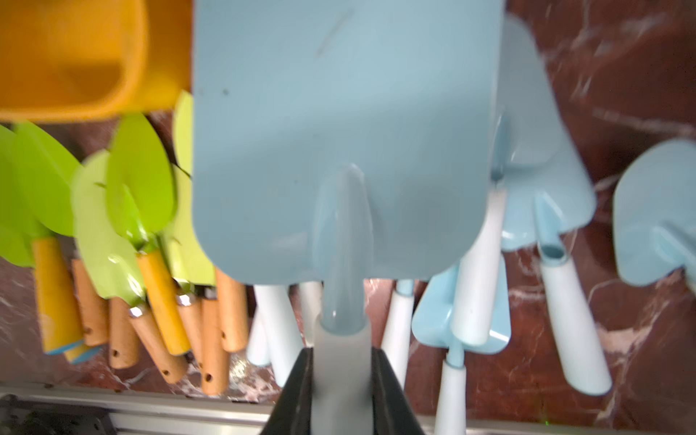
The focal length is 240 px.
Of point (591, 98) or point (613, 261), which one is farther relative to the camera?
point (613, 261)

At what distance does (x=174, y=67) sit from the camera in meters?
0.160

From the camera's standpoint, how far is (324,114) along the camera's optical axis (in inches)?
3.18

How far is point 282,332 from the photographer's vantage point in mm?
173

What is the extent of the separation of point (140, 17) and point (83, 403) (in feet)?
1.432

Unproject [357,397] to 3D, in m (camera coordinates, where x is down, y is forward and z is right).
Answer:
(0.050, 0.073, 0.005)

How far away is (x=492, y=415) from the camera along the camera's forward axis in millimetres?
222

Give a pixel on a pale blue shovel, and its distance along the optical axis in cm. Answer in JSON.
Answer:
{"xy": [339, 131], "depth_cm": 8.1}

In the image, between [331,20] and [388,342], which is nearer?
[331,20]

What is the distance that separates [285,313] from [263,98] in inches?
5.56

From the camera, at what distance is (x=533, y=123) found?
5.95 inches

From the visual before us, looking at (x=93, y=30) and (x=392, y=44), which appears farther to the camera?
(x=93, y=30)

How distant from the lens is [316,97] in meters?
0.080

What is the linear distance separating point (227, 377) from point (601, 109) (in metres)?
0.340

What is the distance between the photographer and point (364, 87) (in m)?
0.079

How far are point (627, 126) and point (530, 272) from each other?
0.346ft

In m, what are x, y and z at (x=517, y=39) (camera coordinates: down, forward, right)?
(-0.101, 0.147, 0.107)

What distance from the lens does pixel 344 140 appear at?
81mm
